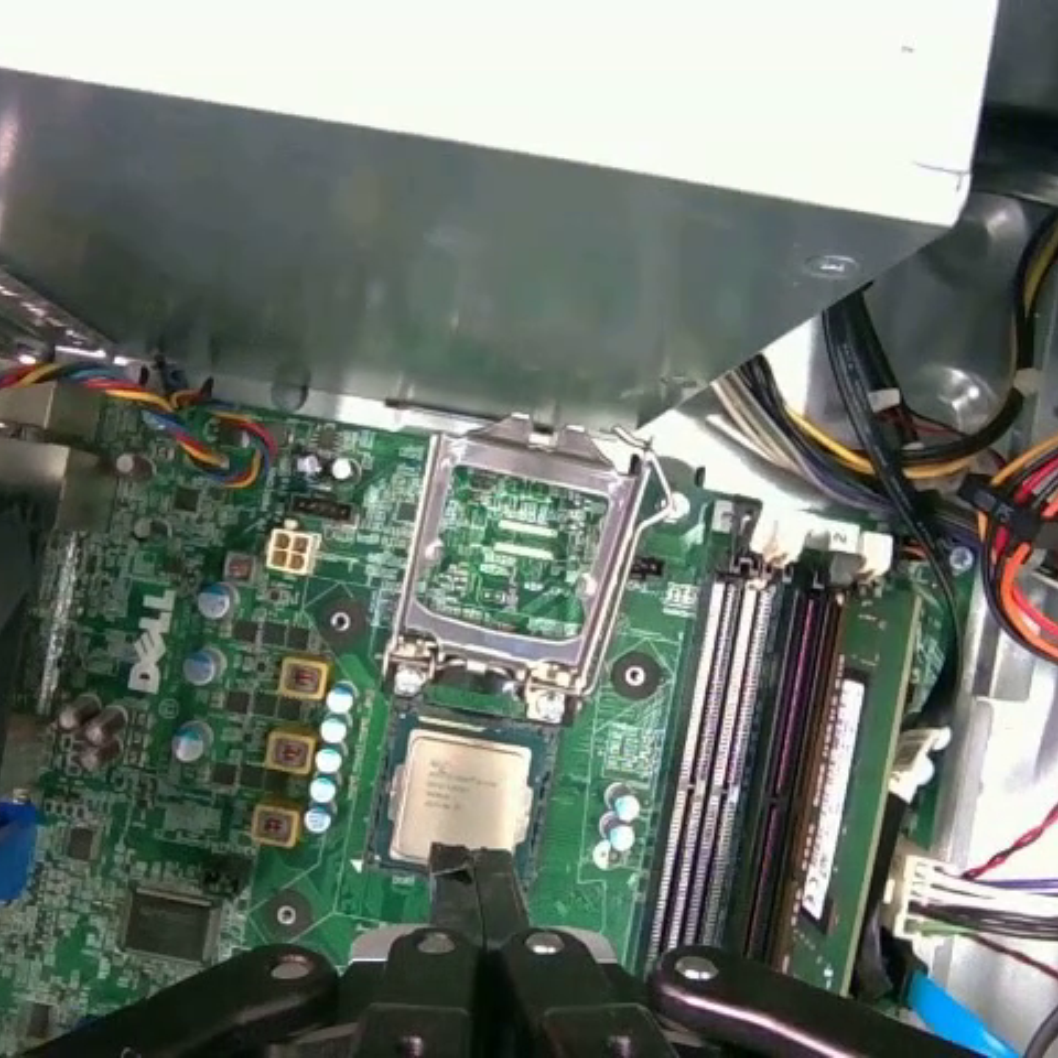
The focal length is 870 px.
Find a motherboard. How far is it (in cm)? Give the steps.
Location: (195, 741)
Edge pixels: (26, 730), (892, 758)
Span in pixels = sqrt((892 - 26)^2 + (758 - 730)^2) = 866 px
True span ≈ 19.6 cm
Distance = focal length * true span / span in pixels = 870 * 19.6 / 866 = 19.7 cm
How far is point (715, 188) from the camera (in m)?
0.080
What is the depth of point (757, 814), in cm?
21.2
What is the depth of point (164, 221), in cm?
11.8
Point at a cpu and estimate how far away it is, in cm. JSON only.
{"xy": [463, 799], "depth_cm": 21.3}
